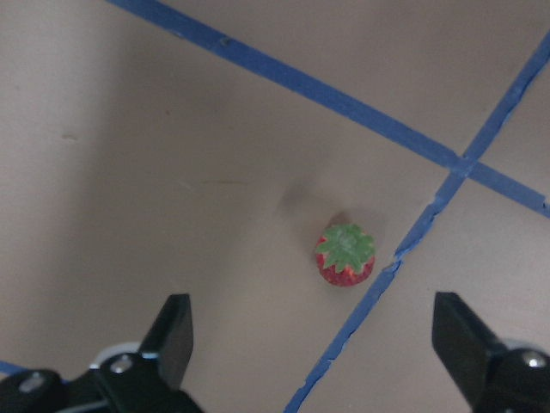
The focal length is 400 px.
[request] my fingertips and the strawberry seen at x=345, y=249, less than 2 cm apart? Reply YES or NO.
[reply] NO
